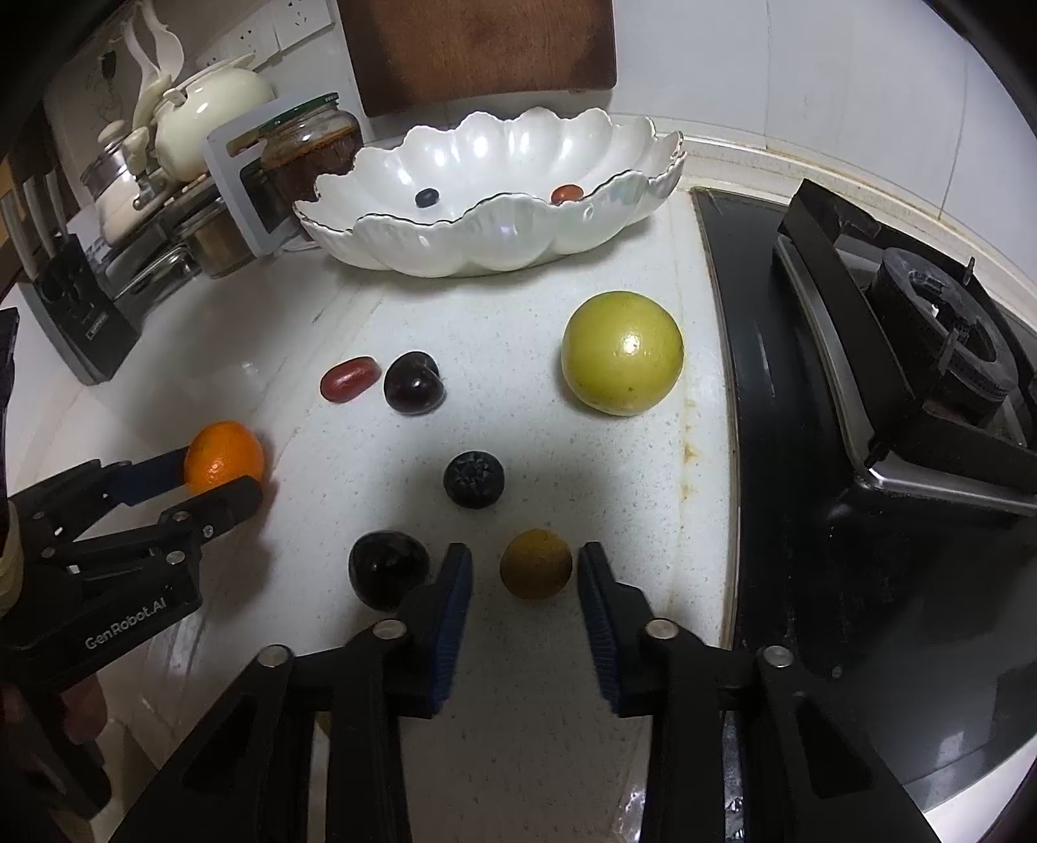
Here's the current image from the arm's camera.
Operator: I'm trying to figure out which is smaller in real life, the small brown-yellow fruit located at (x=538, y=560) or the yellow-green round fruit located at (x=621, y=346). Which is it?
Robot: the small brown-yellow fruit
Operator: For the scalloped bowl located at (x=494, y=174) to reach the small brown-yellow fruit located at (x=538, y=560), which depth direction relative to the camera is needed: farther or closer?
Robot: closer
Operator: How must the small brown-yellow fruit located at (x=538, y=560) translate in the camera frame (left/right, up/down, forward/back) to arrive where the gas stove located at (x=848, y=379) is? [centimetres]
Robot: right by 14.3 centimeters, then up by 6.4 centimeters, then forward by 2.0 centimeters
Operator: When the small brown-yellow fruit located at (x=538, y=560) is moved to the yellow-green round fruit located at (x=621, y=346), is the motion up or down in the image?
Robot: up
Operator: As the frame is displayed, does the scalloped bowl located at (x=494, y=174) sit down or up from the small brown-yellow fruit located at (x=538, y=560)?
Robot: up
